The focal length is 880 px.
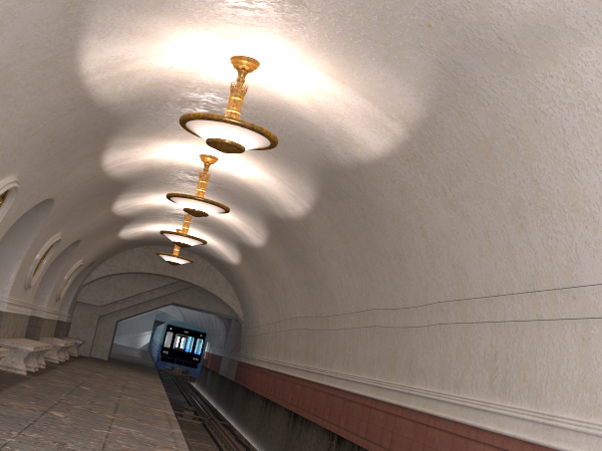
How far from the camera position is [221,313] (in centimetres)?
3017

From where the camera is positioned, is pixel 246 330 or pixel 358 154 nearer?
pixel 358 154

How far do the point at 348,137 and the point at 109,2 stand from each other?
3.47m

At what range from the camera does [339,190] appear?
456 inches

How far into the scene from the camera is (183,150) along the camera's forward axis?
13405 millimetres

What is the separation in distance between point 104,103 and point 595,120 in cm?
590

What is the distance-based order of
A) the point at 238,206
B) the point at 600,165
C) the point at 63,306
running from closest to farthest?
1. the point at 600,165
2. the point at 238,206
3. the point at 63,306

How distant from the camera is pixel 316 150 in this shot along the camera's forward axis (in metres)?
10.9

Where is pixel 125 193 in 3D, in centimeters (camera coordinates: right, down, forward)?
(-334, -61, 1666)

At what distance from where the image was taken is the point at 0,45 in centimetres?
692

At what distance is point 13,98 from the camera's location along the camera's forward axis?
822cm

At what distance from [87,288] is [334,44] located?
21.6 meters

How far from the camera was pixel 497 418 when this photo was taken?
312 inches

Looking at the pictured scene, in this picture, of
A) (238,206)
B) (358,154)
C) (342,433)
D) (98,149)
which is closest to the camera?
(358,154)

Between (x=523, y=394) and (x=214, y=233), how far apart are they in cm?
1465

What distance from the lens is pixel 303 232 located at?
14.8 m

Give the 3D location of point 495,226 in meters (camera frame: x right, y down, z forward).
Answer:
(1.70, 0.01, 7.92)

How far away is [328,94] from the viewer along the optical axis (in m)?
9.03

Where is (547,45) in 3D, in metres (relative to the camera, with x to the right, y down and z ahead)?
(1.56, -1.14, 5.84)

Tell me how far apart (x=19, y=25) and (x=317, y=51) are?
2681mm

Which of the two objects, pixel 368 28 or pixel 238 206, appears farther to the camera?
pixel 238 206

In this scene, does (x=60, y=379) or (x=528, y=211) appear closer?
(x=528, y=211)

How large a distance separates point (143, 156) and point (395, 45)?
23.4 ft
